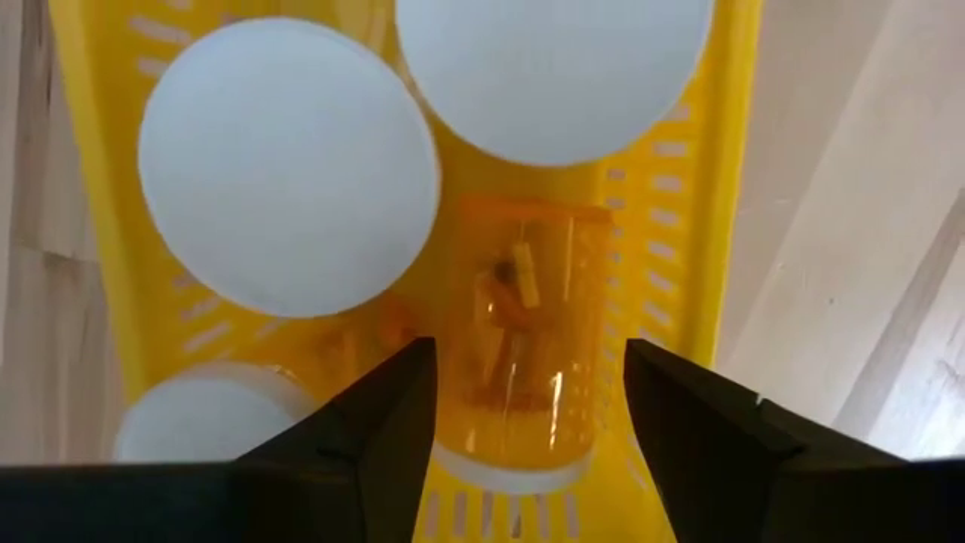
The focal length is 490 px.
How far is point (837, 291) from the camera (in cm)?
15.2
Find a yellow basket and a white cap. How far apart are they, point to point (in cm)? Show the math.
Yellow basket: pixel (178, 326), depth ≈ 10.1 cm
White cap: pixel (290, 165), depth ≈ 7.2 cm
Gap in the image plane ≈ 4.5 cm
Depth gap = 10.1 - 7.2 = 2.9 cm
Straight-line distance = √(gap in the image plane² + depth gap²) = √(4.5² + 2.9²) = 5.4 cm
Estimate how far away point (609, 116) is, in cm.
7.2
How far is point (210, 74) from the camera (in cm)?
6.8
